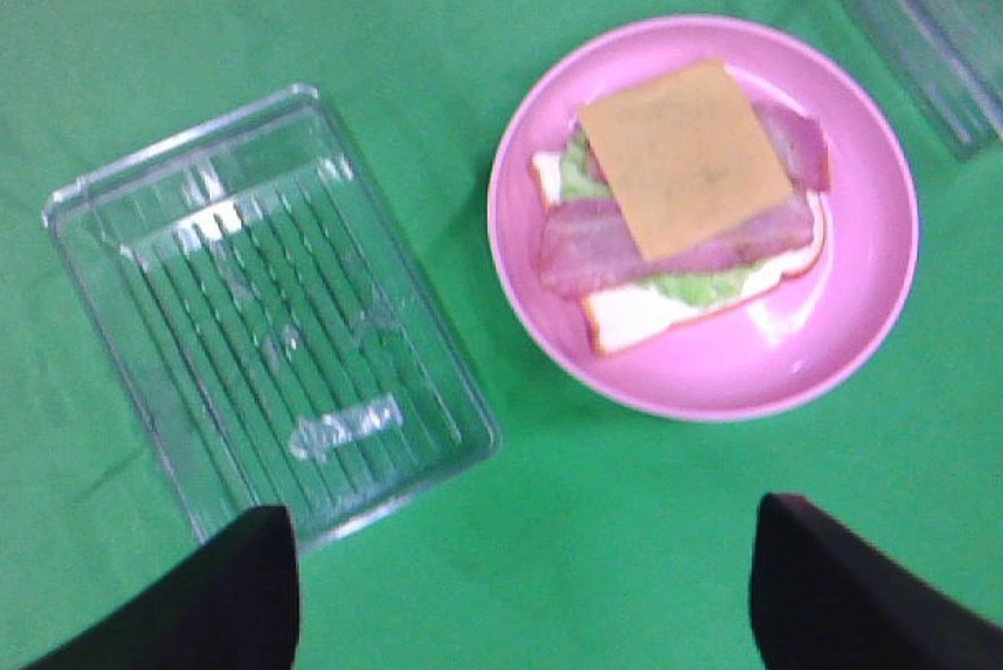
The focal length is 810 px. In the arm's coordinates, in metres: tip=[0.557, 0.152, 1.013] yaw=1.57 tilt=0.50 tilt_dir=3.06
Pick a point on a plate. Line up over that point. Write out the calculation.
Plate: pixel (767, 354)
Where the gripper would land: (481, 483)
Offset right in the image ≈ 0.141 m
Offset up in the image ≈ 0.066 m
Image right, in the arm's axes = (cos(yaw), sin(yaw)) = (cos(1.57), sin(1.57)) = (0.001, 1.000)
Image up, in the arm's axes = (-sin(yaw), cos(yaw)) = (-1.000, 0.001)
Move = offset right · image right + offset up · image up = 0.141 · (0.001, 1.000) + 0.066 · (-1.000, 0.001) = (-0.066, 0.141) m
New position = tip + move = (0.557, 0.152) + (-0.066, 0.141) = (0.491, 0.293) m
Length of the move = √((-0.066)² + 0.141²) = 0.156 m
Lined up before moving (within 0.02 m)? 0.156 ≥ 0.02, so no
